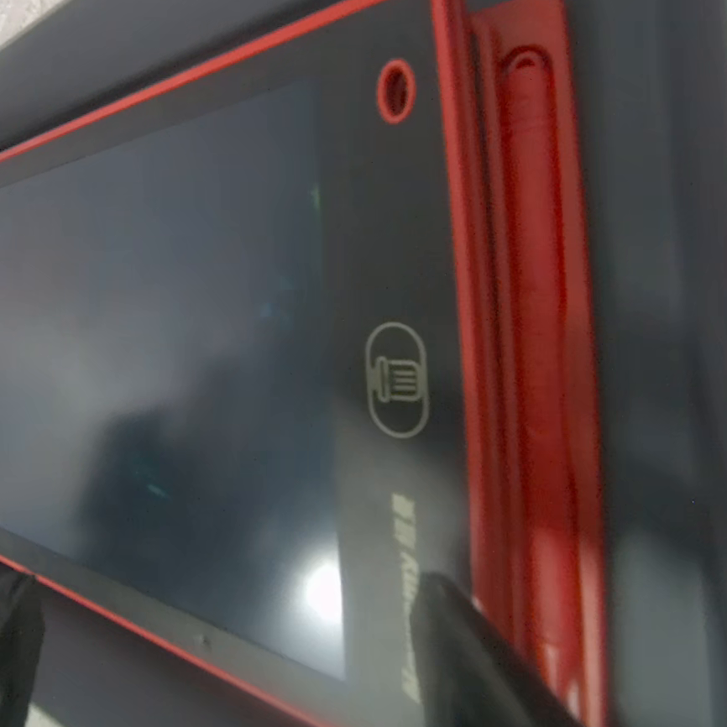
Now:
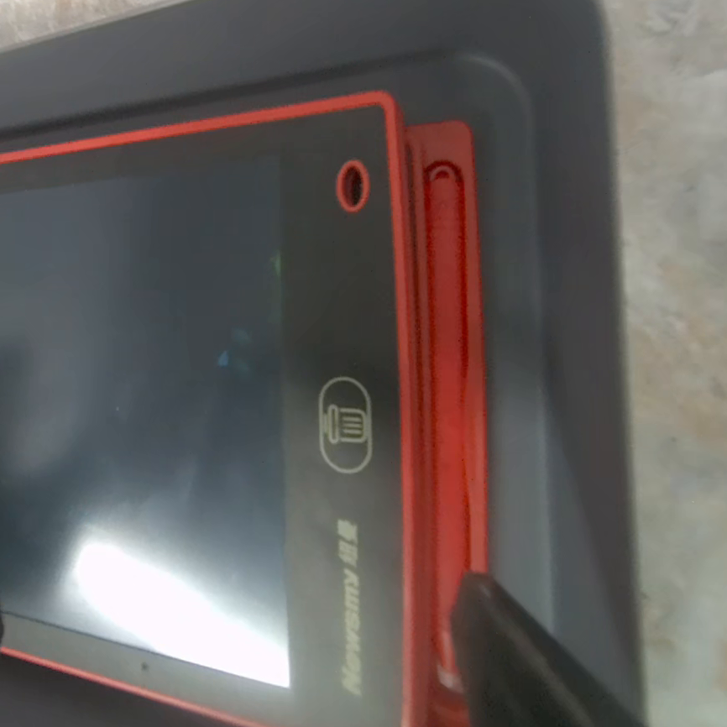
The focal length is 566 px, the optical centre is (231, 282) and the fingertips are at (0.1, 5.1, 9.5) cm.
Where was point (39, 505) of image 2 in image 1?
[122, 468]
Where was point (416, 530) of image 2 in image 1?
[488, 514]
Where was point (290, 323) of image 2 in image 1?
[332, 264]
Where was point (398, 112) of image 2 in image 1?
out of view
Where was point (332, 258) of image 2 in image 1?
[376, 183]
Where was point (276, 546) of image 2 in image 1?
[327, 519]
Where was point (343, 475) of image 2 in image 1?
[396, 440]
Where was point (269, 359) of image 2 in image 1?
[311, 307]
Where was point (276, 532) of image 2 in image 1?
[327, 504]
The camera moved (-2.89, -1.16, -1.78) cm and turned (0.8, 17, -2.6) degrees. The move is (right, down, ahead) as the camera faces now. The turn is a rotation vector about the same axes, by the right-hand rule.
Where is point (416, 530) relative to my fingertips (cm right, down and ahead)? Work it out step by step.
Same point in image 1: (488, 514)
Lens distortion: small
With the camera's turn undone = (488, 514) rotated by (-0.8, -17, 2.6) degrees = (296, 511)
Shift in x = 296 − 416 = -120 px
Pixels from centre = 296 − 231 = 65 px
Depth = (focal length × move right − pixels from centre × move ahead) ÷ shift = (566 × (-2.89) − 65 × (-1.78)) ÷ (-120) = (-1635.74 − (-115.7)) ÷ (-120) = -1520.04 ÷ (-120) = 12.7 cm
Right of the camera ≈ 4.2 cm
Down from the camera ≈ 5.2 cm
Offset = (right, down, depth) − fingertips = (4.2, 5.2, 12.7) − (0.1, 5.1, 9.5) = (4.1, 0.1, 3.2) cm
Between the fingers? no
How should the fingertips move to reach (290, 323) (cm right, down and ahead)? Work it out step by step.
Same point in image 1: (332, 264)
Lens distortion: small
With the camera's turn undone = (332, 264) rotated by (-0.8, -17, 2.6) degrees = (163, 273)
Shift in x = 163 − 290 = -127 px
Pixels from centre = 163 − 231 = -68 px
Depth = (focal length × move right − pixels from centre × move ahead) ÷ shift = (566 × (-2.89) − (-68) × (-1.78)) ÷ (-127) = (-1635.74 − 121.04) ÷ (-127) = -1756.78 ÷ (-127) = 13.8 cm
Right of the camera = (x − centre x) × depth ÷ focal length = (290 − 231) × 13.8 ÷ 566 = 1.4 cm
Down from the camera = (y − centre y) × depth ÷ focal length = (323 − 282) × 13.8 ÷ 566 = 1.0 cm
Offset = (right, down, depth) − fingertips = (1.4, 1.0, 13.8) − (0.1, 5.1, 9.5) = (1.3, -4.1, 4.3) cm
Between the fingers? no
